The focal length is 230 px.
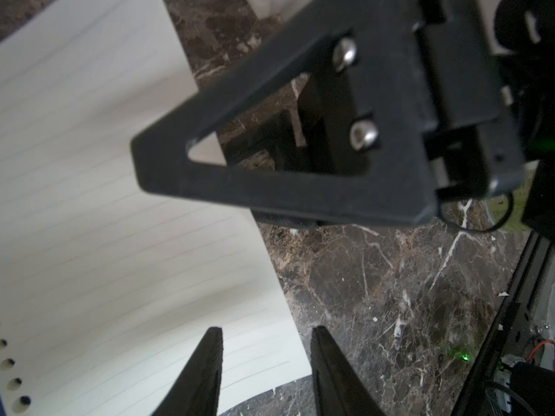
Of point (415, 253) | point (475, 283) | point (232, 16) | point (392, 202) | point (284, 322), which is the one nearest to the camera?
point (392, 202)

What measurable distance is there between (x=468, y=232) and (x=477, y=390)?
0.163 metres

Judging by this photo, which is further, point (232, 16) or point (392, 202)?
point (232, 16)

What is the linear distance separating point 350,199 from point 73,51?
0.631ft

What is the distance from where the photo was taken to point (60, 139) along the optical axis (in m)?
0.133

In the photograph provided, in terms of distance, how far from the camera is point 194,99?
0.214 feet

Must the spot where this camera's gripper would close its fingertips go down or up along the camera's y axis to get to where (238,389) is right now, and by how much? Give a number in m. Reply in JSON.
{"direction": "down", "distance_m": 0.065}

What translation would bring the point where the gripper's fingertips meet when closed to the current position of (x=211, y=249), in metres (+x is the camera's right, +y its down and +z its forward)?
(-0.042, -0.023, 0.067)

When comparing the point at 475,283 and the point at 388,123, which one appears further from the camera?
the point at 475,283

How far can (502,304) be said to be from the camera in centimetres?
31.8

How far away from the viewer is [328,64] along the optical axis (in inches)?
2.81

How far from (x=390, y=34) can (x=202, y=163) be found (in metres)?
0.060

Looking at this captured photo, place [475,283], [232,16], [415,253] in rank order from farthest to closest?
[475,283], [415,253], [232,16]

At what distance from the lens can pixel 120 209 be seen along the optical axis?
142mm

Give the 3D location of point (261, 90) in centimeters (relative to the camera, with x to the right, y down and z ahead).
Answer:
(-0.5, -3.2, 6.7)

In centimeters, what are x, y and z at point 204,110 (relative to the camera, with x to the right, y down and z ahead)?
(-2.1, -2.6, 6.5)

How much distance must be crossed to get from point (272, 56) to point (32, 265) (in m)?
0.159

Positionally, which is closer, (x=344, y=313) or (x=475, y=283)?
(x=344, y=313)

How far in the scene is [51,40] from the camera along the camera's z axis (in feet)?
0.454

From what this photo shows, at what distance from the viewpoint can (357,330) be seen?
0.210 meters

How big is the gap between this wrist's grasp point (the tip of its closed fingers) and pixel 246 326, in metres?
0.079

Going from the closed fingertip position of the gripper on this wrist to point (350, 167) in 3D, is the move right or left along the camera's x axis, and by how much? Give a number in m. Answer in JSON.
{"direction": "right", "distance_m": 0.026}

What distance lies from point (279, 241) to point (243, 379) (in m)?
0.093

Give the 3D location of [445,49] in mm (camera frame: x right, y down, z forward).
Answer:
(45, -40, 64)

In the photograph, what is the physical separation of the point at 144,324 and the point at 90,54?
0.544 ft

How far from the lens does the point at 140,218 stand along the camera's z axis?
146mm

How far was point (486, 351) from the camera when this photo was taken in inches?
11.19
